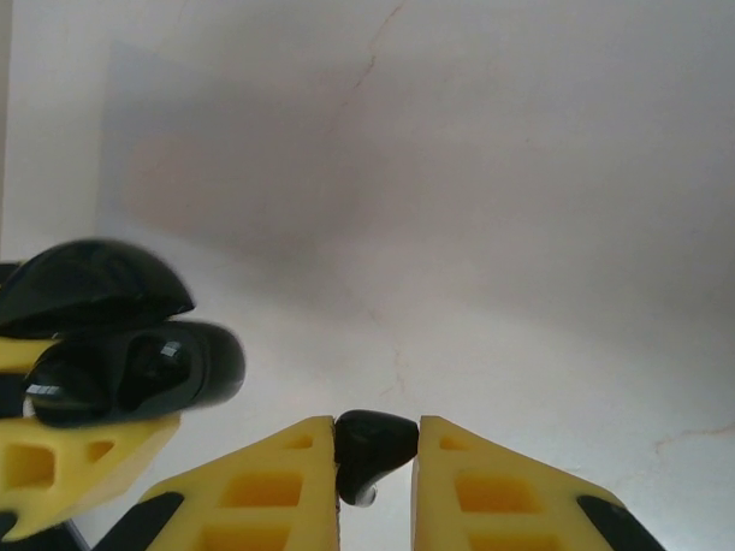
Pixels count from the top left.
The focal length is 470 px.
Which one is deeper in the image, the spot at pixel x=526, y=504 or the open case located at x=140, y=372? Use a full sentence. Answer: Between the open case located at x=140, y=372 and the spot at pixel x=526, y=504, the more distant from the lens is the open case located at x=140, y=372.
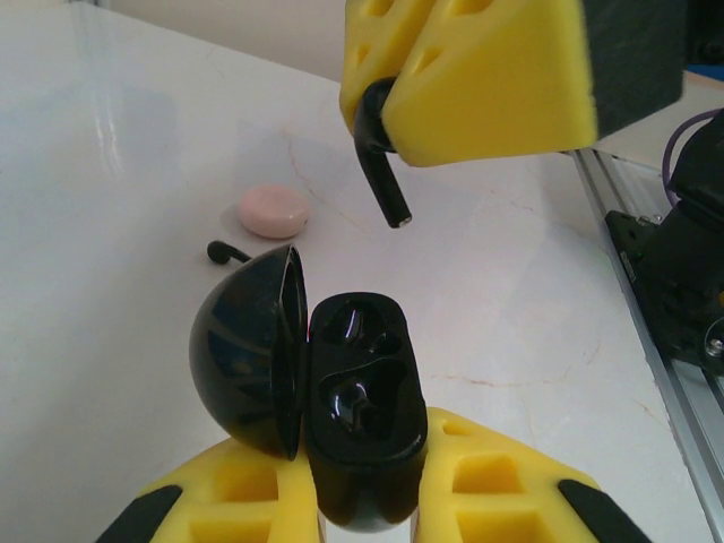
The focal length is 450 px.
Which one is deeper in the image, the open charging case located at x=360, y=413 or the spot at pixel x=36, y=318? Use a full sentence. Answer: Between the spot at pixel x=36, y=318 and the open charging case located at x=360, y=413, the more distant from the lens is the spot at pixel x=36, y=318.
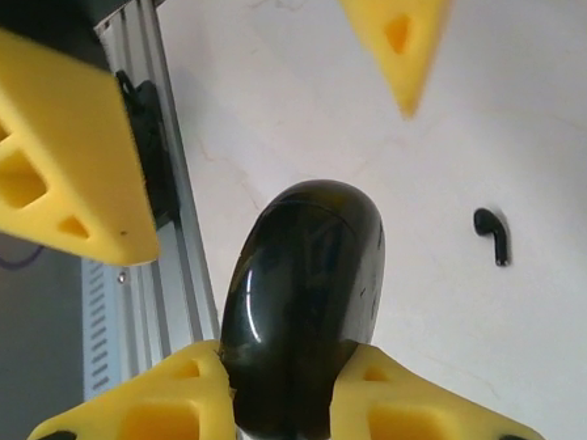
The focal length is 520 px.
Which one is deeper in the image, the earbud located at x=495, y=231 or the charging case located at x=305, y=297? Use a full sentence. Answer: Between the charging case located at x=305, y=297 and the earbud located at x=495, y=231, the more distant from the lens is the earbud.
